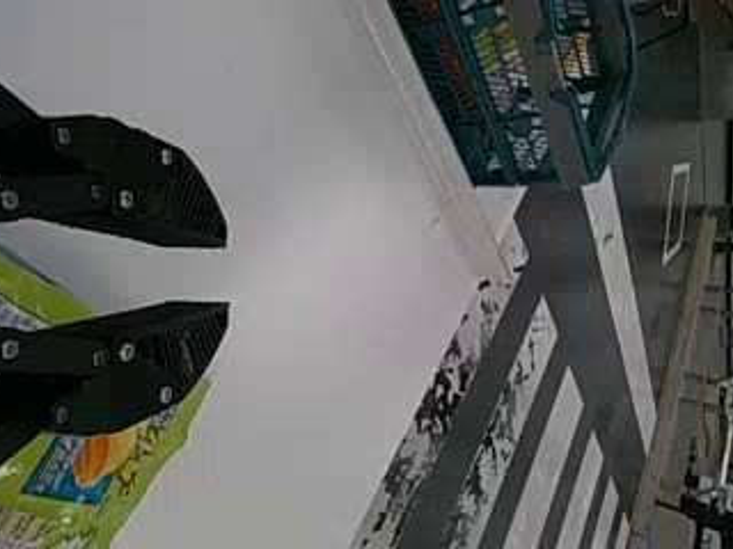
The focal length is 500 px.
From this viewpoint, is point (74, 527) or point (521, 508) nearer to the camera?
point (74, 527)

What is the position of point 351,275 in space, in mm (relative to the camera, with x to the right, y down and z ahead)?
(-14, 1, 484)

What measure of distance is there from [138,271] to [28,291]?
0.296 feet

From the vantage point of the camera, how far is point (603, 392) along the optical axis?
12.895ft

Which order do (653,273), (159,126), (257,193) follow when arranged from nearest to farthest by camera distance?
1. (159,126)
2. (257,193)
3. (653,273)

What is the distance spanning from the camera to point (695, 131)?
6193 mm

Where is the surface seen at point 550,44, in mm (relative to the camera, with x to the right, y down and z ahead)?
(161, -202, 427)

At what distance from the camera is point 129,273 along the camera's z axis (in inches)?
12.71

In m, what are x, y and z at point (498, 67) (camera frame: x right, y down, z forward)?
(0.143, -0.225, 0.532)

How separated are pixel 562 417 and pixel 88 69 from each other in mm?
3461

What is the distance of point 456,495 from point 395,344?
6.490 feet

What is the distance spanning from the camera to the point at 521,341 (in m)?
2.62

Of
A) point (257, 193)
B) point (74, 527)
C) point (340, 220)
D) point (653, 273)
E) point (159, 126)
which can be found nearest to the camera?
point (74, 527)

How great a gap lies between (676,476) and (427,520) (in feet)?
19.07

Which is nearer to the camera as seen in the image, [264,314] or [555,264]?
[264,314]

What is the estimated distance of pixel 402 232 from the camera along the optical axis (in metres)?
0.54

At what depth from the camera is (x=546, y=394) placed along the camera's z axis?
2988 millimetres

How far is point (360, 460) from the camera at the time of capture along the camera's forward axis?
0.52m

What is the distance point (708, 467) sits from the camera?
27.402 feet

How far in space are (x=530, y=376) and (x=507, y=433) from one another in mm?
362

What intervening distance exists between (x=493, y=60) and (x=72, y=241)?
43.9 cm

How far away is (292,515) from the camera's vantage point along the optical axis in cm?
45.0

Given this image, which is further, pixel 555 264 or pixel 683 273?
pixel 683 273
